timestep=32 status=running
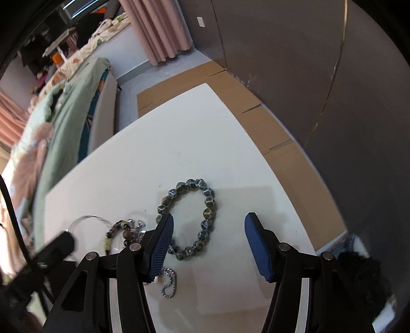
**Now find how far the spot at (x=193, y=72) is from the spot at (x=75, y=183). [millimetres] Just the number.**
1120

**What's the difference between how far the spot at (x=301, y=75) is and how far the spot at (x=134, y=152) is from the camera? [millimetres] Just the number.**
178

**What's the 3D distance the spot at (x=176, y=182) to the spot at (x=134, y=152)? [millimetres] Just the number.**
80

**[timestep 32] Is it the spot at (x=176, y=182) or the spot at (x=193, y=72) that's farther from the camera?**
spot at (x=193, y=72)

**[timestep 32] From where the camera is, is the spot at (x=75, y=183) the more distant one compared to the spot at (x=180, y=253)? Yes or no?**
Yes.

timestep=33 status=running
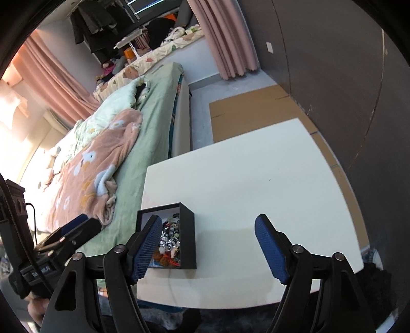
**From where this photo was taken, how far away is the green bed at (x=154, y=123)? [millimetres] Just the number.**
628

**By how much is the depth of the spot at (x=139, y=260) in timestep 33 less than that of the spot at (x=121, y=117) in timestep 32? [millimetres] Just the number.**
927

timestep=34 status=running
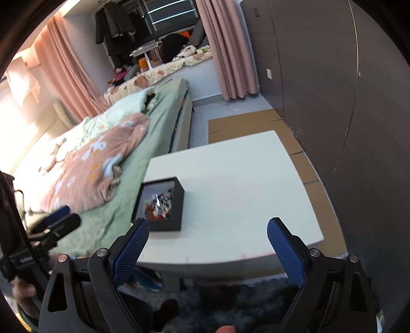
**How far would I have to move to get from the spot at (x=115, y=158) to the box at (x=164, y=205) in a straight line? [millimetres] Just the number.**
358

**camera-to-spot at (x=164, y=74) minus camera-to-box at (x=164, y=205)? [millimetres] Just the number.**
1134

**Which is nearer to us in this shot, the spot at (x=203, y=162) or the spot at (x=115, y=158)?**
spot at (x=203, y=162)

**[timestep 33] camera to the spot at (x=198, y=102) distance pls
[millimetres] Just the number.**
1436

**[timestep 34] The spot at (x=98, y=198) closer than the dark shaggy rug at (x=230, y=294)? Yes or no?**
Yes.

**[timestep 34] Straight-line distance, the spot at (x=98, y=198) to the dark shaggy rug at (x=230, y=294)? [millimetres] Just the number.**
649

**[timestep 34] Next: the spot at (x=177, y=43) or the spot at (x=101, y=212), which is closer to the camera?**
spot at (x=101, y=212)

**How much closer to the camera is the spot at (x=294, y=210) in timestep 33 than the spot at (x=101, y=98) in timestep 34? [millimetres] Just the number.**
1346

